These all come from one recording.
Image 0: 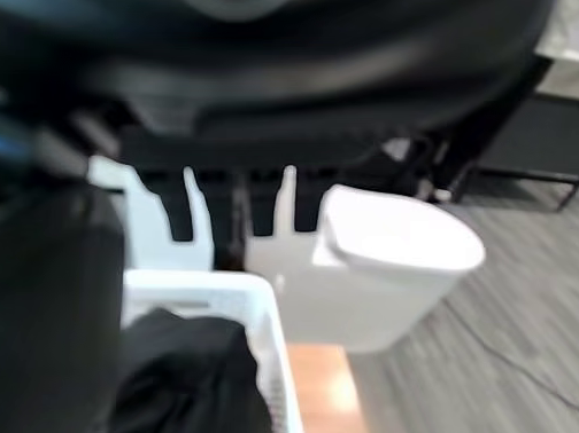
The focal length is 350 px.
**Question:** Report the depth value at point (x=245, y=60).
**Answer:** about 5.4 cm

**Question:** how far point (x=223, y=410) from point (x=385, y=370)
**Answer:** about 81.4 cm

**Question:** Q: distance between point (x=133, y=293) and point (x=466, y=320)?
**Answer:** about 112.2 cm

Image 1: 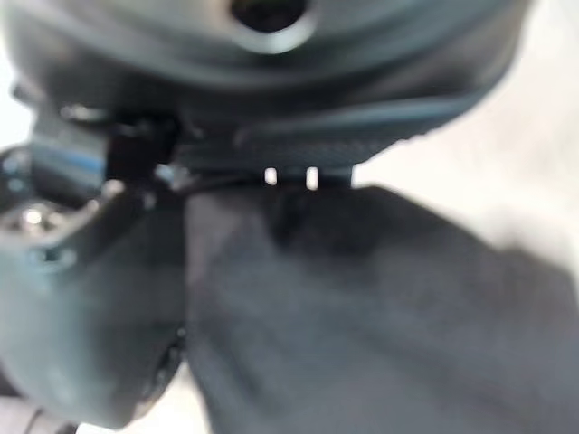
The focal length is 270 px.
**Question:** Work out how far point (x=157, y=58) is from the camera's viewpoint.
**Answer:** about 4.4 cm

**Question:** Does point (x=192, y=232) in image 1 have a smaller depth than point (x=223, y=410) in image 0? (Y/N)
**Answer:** Y

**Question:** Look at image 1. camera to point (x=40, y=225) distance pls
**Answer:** about 5.4 cm

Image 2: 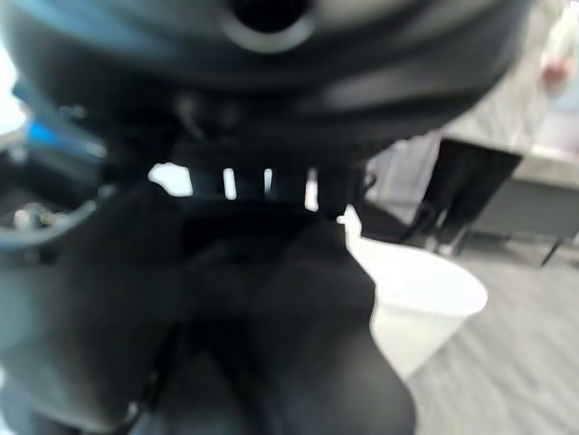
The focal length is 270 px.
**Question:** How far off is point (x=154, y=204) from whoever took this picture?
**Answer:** about 6.5 cm

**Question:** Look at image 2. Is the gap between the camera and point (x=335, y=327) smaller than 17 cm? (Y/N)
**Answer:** Y

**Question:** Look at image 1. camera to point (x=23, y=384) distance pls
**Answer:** about 6.6 cm

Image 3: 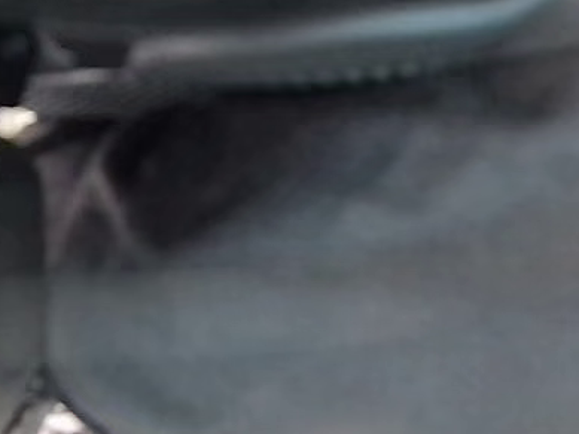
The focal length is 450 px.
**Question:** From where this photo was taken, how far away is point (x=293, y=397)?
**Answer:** about 8.0 cm

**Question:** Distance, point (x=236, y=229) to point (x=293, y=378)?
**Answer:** about 2.8 cm

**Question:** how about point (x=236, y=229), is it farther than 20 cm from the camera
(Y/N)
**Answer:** N

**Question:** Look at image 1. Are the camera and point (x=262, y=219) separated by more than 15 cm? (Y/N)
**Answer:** N

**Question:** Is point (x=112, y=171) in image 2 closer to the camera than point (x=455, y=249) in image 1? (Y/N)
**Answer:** Y

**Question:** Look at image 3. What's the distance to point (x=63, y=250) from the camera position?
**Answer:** about 8.2 cm

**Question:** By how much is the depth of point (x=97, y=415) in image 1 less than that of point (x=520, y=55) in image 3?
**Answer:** 2.9 cm

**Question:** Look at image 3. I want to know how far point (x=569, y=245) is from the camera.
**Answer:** about 8.9 cm

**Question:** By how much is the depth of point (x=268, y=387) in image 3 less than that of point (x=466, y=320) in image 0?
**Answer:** 109.8 cm

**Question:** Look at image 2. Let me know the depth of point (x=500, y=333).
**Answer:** about 112.7 cm

